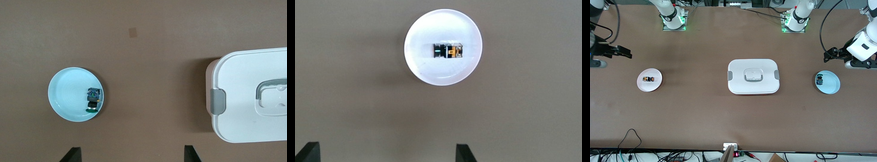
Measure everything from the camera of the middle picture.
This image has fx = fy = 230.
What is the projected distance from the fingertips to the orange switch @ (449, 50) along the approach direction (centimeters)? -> About 37.5 centimeters.
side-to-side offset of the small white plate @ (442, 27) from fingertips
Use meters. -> 0.104 meters to the right.
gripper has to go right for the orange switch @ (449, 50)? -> Yes.
